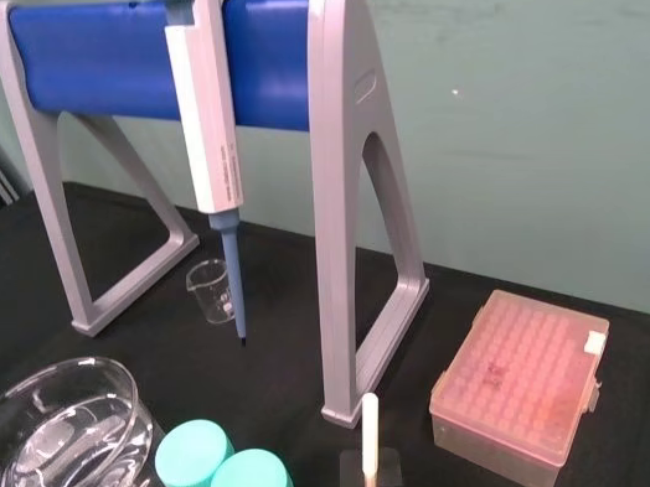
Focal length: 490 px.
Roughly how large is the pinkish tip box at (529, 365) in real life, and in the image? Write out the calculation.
Real size ≈ 12.4 cm
Edges: (482, 465), (557, 307)
Size in pixels = √((557 − 482)² + (465 − 307)²) = 175 px
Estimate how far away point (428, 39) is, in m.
0.620
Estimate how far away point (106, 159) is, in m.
1.195
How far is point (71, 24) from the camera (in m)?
0.323
